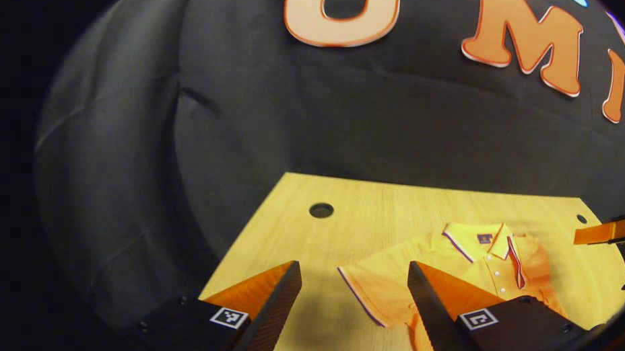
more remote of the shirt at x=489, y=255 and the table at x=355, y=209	table
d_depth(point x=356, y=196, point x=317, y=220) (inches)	3
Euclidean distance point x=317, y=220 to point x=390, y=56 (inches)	17
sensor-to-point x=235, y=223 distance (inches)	26
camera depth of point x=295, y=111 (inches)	20
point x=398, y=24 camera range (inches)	12
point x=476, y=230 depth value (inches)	14
